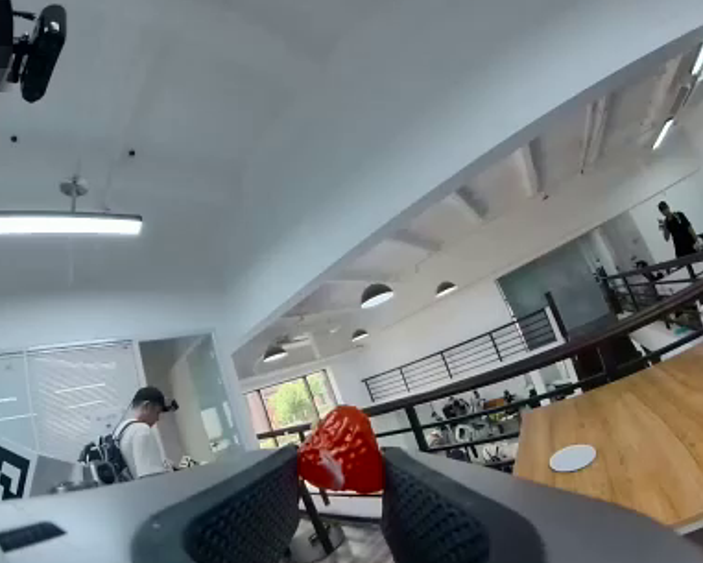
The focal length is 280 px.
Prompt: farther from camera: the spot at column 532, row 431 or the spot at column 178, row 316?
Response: The spot at column 178, row 316

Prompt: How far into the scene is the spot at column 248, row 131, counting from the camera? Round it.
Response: 8 ft

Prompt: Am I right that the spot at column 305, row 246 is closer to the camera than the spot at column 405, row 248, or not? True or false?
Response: True

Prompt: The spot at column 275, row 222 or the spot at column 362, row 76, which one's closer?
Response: The spot at column 362, row 76

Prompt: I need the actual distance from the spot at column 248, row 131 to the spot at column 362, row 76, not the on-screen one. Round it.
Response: 4 ft

